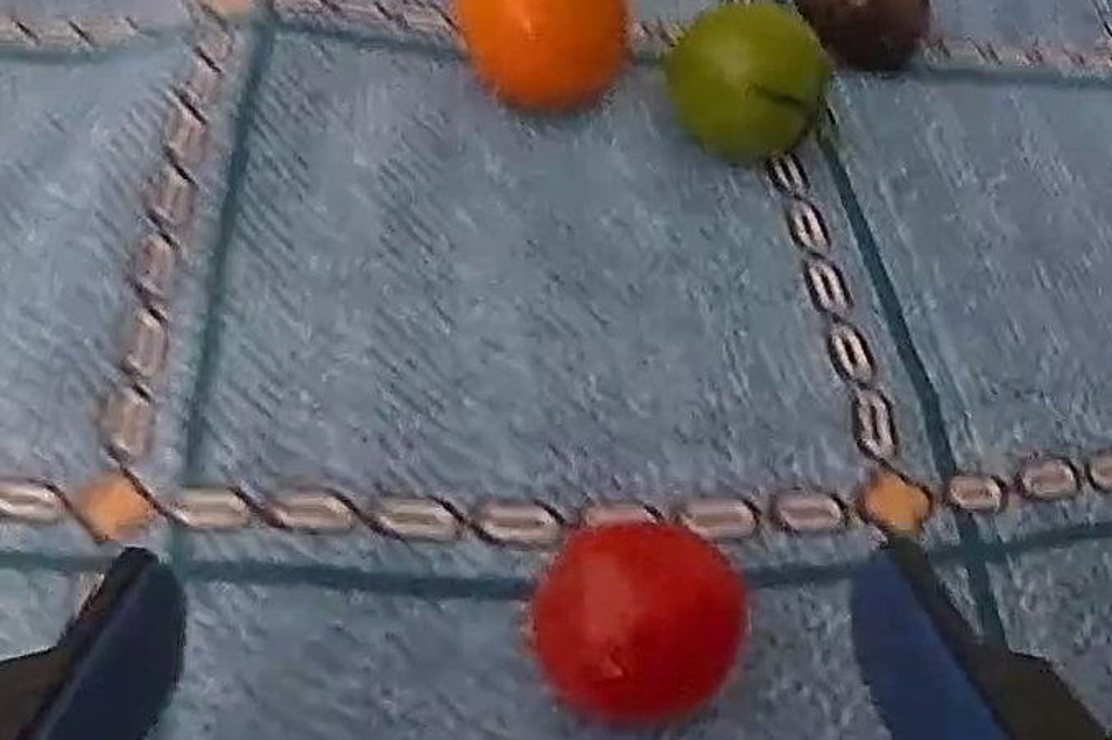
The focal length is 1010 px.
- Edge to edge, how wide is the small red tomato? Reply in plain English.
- 2.9 cm, roughly.
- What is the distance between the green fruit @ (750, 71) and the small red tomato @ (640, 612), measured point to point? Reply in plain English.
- Around 11.6 cm.
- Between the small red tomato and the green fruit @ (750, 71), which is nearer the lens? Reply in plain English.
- The small red tomato sits closer.
